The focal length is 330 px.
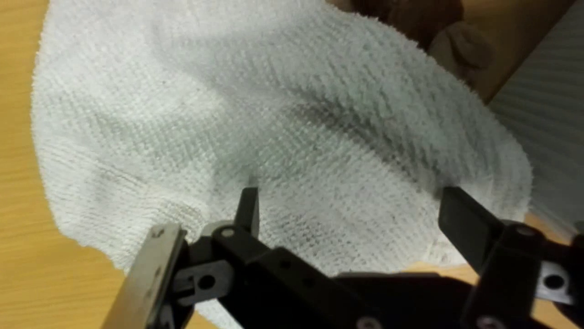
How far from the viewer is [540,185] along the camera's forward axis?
0.501ft

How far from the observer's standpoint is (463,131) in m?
0.15

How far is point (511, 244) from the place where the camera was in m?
0.10

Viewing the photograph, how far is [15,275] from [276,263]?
0.29 m

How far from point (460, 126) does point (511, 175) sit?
0.112 feet

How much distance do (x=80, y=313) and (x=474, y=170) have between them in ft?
1.04

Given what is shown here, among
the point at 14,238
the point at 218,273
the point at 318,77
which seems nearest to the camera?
the point at 218,273

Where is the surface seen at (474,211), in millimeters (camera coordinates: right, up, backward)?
(70, -18, -128)

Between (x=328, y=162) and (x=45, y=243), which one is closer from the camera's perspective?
(x=328, y=162)

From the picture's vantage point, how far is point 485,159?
0.15m

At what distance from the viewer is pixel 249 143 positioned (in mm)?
158

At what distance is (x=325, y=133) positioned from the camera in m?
0.15

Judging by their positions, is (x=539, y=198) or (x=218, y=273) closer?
(x=218, y=273)

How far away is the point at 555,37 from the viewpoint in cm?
19.6

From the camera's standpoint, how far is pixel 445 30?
160 millimetres

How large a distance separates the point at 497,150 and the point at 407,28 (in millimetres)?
74

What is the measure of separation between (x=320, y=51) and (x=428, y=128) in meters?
0.06

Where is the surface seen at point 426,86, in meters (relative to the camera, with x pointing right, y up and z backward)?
(0.057, 0.034, -0.142)

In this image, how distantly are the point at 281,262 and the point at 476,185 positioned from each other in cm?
10.9

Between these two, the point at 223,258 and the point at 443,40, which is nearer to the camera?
the point at 223,258

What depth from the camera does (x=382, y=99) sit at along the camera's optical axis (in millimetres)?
140

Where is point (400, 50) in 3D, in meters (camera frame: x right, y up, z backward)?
(0.045, 0.048, -0.141)

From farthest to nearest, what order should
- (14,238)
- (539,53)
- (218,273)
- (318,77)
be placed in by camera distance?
(14,238), (539,53), (318,77), (218,273)
